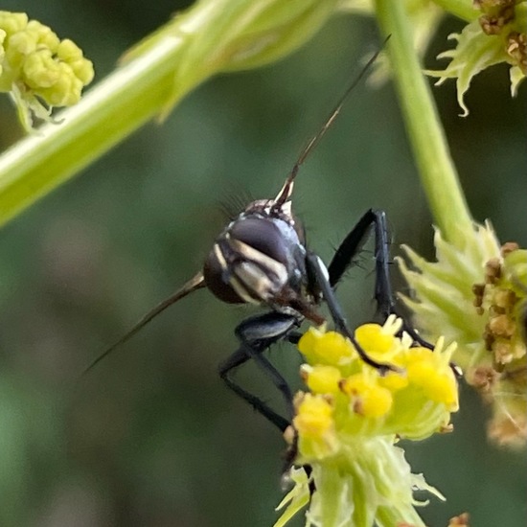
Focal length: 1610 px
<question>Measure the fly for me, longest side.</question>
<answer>1.1 cm.</answer>
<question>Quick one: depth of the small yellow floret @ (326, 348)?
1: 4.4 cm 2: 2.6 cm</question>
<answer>1</answer>
